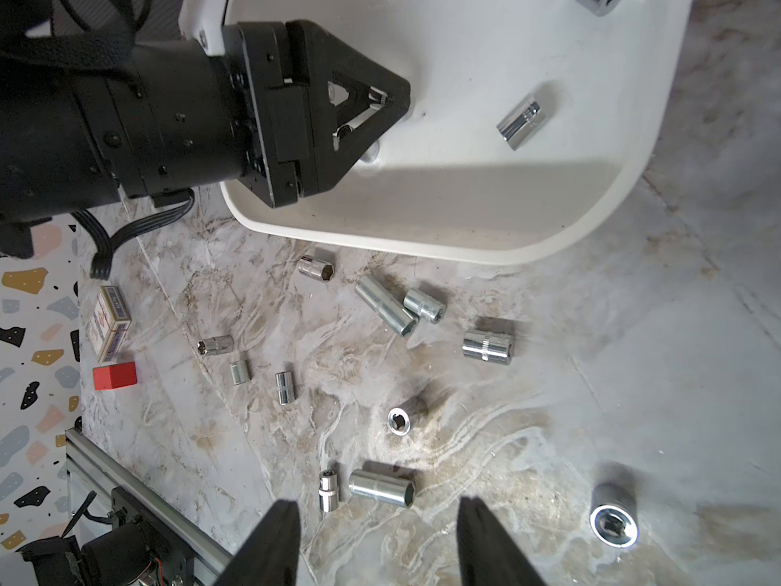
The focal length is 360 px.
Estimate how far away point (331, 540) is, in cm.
29.6
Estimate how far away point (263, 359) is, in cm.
33.1
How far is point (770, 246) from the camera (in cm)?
14.9
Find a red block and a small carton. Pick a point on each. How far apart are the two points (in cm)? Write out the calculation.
Red block: pixel (112, 376), depth: about 45.8 cm
Small carton: pixel (112, 321), depth: about 46.3 cm
Difference in the image plane: about 6.6 cm
Depth difference = 46.3 - 45.8 = 0.5 cm
Total distance = sqrt(difference in the image plane^2 + depth difference^2) = sqrt(6.6^2 + 0.5^2) = 6.6 cm
